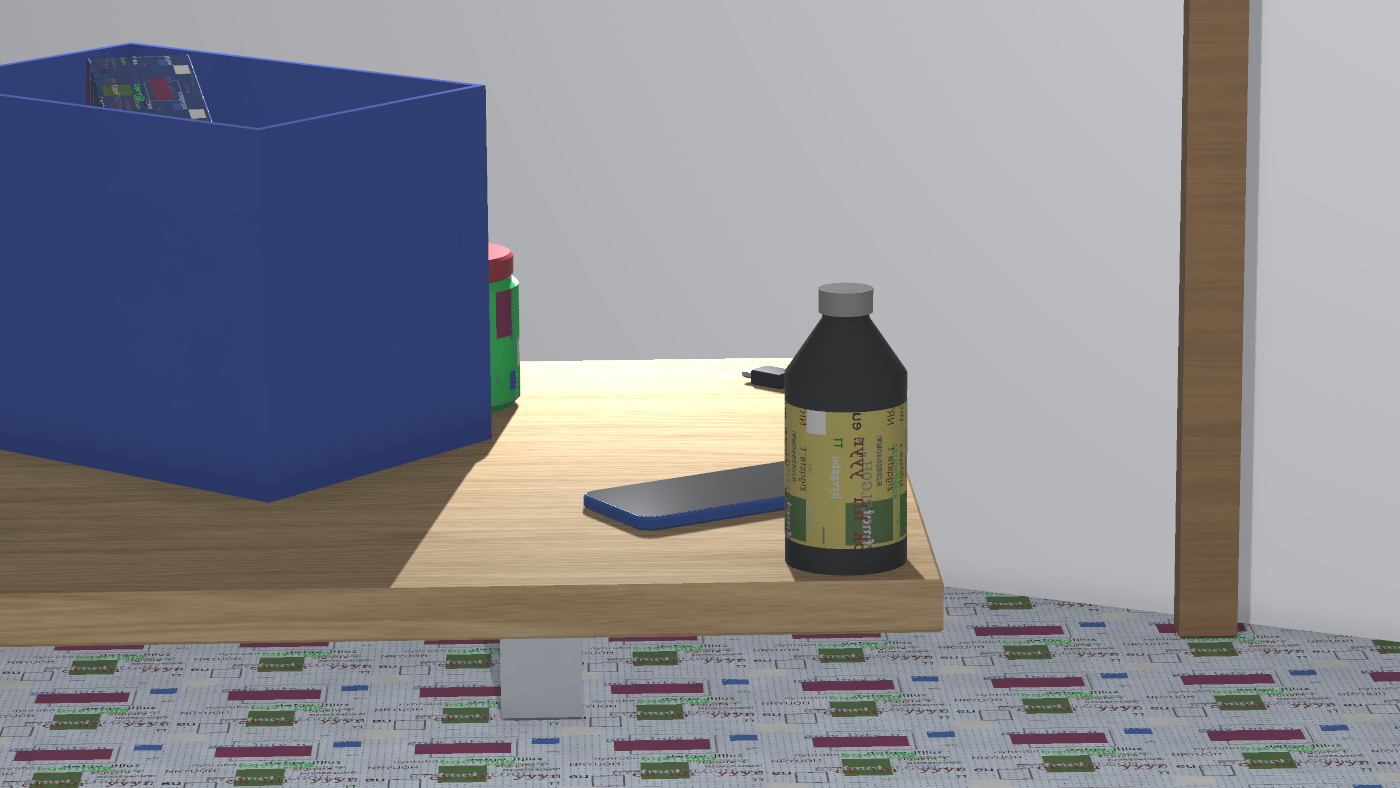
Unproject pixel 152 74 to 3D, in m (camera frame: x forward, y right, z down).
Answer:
(2.892, -0.338, -0.197)

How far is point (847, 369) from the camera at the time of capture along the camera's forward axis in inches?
99.97

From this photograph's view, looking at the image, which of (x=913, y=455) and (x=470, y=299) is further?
(x=913, y=455)

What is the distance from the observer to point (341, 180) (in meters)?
2.74

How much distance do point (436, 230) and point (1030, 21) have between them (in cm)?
293.2

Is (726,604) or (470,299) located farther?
(470,299)

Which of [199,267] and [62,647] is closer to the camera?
[199,267]

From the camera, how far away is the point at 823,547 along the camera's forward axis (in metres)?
2.56

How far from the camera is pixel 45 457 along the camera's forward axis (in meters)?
2.84

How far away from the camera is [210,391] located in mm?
2741

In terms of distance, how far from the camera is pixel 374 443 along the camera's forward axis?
2.79 meters

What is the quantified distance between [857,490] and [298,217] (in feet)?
1.28

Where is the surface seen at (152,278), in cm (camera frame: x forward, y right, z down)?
(275.3, -32.2, -6.8)

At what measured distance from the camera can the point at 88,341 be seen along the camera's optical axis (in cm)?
279.7

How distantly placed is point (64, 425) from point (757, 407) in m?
0.44

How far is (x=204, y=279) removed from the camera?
2727 mm

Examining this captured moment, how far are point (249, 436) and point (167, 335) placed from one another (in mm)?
83

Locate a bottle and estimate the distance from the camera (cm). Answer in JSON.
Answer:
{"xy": [845, 443], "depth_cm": 254.3}
